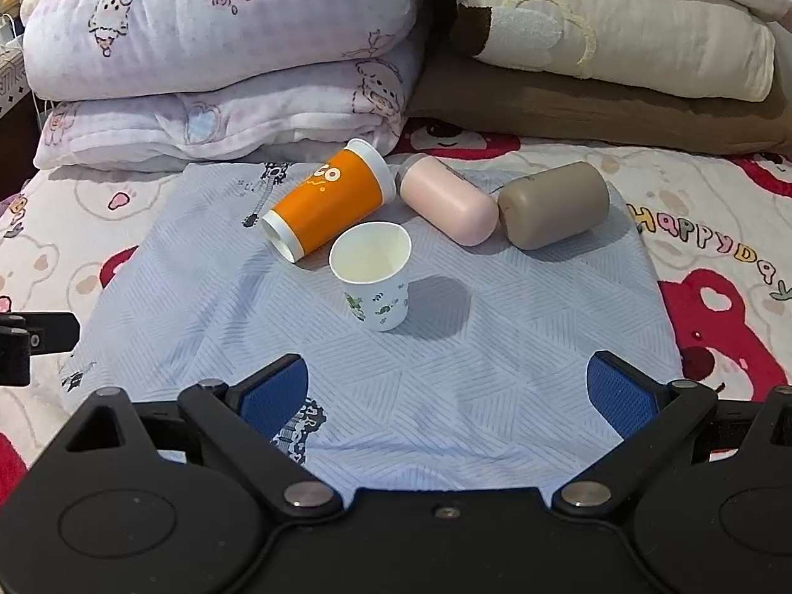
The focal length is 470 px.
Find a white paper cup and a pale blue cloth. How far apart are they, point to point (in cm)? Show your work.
White paper cup: pixel (376, 282), depth ≈ 36.3 cm
Pale blue cloth: pixel (451, 383), depth ≈ 38.4 cm
Difference across the image ≈ 10.5 cm
Depth difference = 38.4 − 36.3 = 2.1 cm
Straight-line distance = √(difference across the image² + depth difference²) = √(10.5² + 2.1²) = 10.7 cm
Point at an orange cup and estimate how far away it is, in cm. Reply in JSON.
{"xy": [325, 206], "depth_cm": 46.2}
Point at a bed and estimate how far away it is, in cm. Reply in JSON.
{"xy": [766, 257], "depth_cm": 52.2}
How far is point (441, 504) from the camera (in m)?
0.056
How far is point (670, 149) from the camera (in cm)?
66.7
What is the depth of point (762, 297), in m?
0.479
